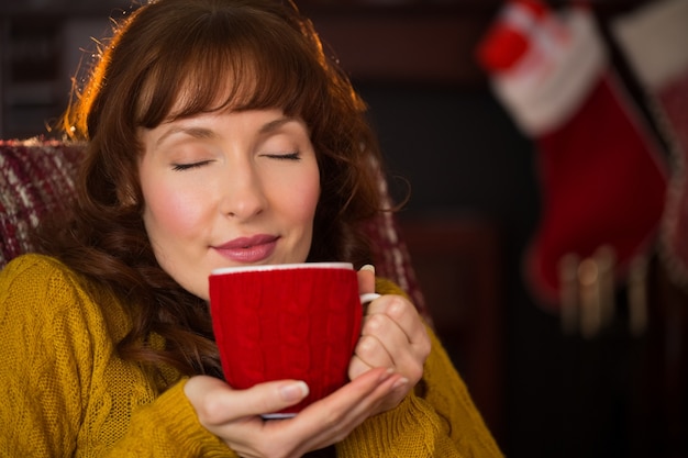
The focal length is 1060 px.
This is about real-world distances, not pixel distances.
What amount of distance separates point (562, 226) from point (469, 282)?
33 centimetres

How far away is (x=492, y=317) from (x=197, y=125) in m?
2.26

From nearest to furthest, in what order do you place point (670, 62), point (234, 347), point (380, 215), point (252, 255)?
1. point (234, 347)
2. point (252, 255)
3. point (380, 215)
4. point (670, 62)

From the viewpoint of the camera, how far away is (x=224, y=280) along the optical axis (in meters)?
0.86

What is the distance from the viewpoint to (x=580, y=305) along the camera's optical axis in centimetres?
317

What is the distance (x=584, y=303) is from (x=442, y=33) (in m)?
0.91

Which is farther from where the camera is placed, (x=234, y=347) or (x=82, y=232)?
(x=82, y=232)

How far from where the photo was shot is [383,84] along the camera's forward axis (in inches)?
125

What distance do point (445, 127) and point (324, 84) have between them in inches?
82.9

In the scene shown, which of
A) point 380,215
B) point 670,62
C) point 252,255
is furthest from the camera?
point 670,62

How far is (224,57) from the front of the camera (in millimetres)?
1057

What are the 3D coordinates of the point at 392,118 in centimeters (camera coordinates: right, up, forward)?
(15, 34, 319)

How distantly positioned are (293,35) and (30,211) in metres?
0.39

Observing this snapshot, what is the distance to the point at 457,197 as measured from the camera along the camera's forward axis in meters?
3.25

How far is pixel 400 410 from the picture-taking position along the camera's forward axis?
3.55ft

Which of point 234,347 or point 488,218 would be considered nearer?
point 234,347

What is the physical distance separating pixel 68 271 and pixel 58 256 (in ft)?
0.21

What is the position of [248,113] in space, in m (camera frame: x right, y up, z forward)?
(-0.09, 0.11, 1.04)

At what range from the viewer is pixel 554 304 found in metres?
3.21

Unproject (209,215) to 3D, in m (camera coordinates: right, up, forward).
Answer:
(-0.13, 0.01, 1.03)

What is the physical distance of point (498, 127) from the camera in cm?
324

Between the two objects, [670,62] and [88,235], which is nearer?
[88,235]

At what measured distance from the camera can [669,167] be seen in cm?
308
